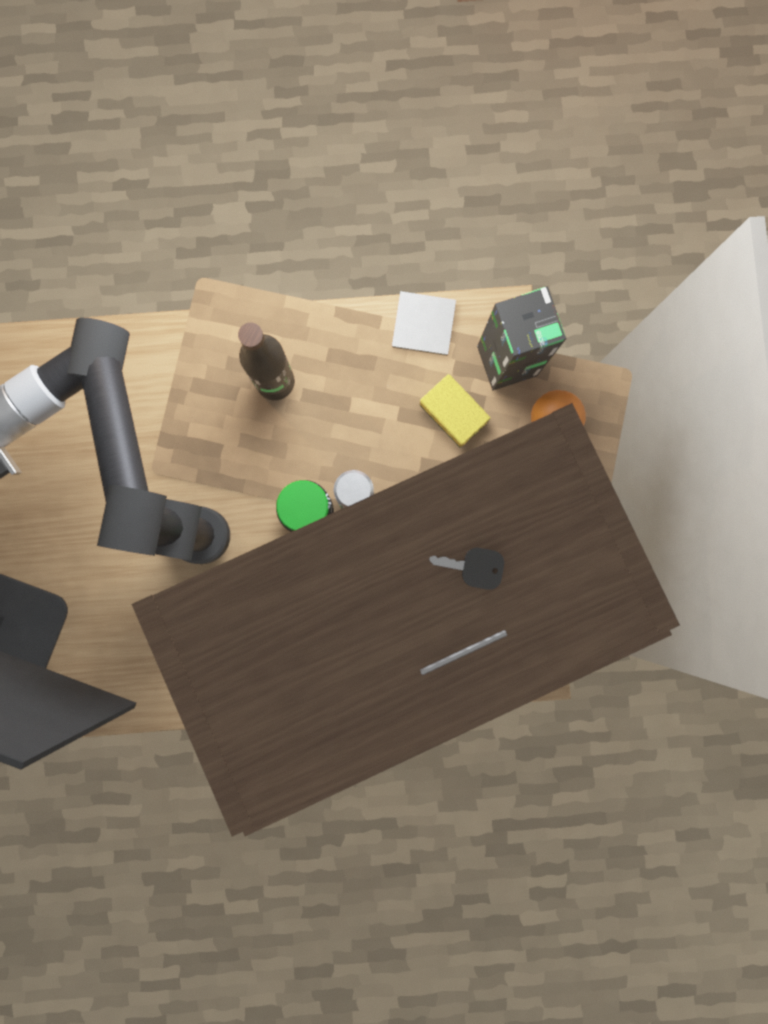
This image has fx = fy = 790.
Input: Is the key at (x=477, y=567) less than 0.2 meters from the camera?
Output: no
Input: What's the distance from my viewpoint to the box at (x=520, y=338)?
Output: The depth is 1.006 meters.
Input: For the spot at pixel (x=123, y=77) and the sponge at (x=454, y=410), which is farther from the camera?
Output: the spot at pixel (x=123, y=77)
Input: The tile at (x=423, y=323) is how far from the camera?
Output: It's roughly 1.192 meters from the lens.
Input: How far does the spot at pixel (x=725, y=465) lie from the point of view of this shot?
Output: 1.177 meters from the camera.
